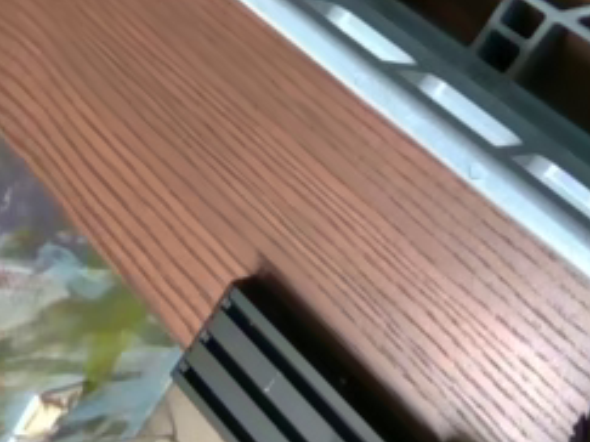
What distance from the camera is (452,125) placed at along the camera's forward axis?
0.21m

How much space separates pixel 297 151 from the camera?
13.66 inches

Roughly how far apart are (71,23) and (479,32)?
0.23 meters

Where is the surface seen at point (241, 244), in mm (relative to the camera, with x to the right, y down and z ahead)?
(-25, 10, 365)

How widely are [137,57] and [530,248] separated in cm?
21.1

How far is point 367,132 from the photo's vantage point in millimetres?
329

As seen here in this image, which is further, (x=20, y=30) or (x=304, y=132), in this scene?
(x=20, y=30)

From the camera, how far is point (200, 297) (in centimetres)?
37.9

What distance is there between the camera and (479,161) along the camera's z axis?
0.661 feet

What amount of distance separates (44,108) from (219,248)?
14.2 centimetres

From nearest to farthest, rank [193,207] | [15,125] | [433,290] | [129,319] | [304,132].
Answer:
[433,290] → [304,132] → [193,207] → [15,125] → [129,319]

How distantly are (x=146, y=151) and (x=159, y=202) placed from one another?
27 mm

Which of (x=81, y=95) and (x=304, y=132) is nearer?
(x=304, y=132)

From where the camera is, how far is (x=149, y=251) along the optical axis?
15.51 inches

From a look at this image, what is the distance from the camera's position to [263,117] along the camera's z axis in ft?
1.16

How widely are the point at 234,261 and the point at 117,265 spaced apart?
0.244 feet

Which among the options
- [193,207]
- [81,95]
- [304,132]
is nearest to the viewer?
[304,132]

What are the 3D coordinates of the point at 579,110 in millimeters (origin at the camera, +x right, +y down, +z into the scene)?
(95, -38, 276)

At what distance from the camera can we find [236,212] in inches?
14.39

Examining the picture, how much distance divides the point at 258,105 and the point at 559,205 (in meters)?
0.18

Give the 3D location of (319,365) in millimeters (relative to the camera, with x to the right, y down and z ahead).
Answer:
(9, 59, 331)

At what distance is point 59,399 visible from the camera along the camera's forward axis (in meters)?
1.19
